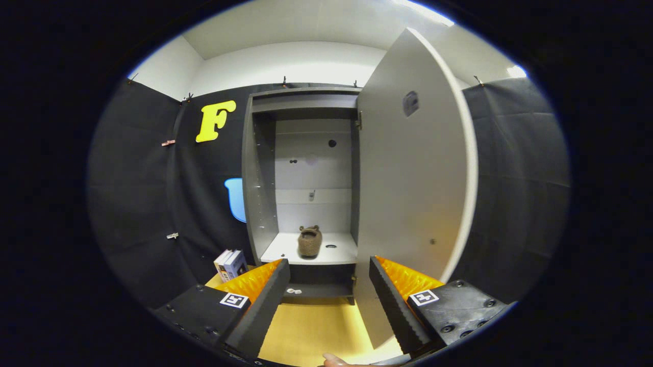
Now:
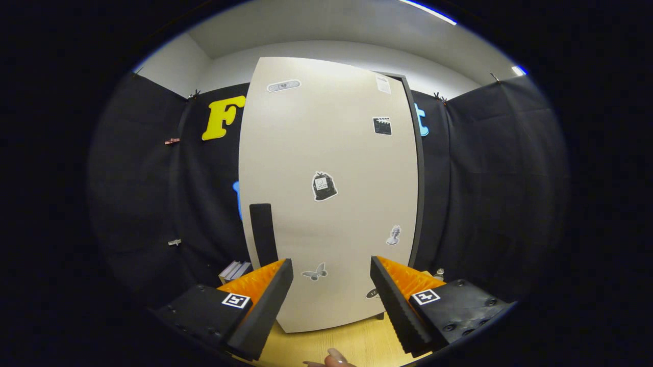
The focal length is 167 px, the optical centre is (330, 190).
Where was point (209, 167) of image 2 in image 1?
[204, 167]
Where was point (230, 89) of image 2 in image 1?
[222, 93]
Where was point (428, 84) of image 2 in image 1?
hidden
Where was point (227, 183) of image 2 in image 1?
[219, 180]
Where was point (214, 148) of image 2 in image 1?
[207, 149]
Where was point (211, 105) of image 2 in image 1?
[204, 109]
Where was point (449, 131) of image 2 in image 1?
hidden
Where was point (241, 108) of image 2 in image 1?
[231, 112]
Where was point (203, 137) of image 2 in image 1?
[197, 139]
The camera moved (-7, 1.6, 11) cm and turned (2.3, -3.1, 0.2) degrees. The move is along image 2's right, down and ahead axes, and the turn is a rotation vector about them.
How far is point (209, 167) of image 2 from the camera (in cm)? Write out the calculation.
Match in image 1: (204, 167)
Lens distortion: too large to triangulate
Depth by eye ≈ 69.4 cm
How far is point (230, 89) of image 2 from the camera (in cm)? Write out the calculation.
Match in image 1: (222, 93)
Lens distortion: too large to triangulate
Depth by eye ≈ 67.5 cm
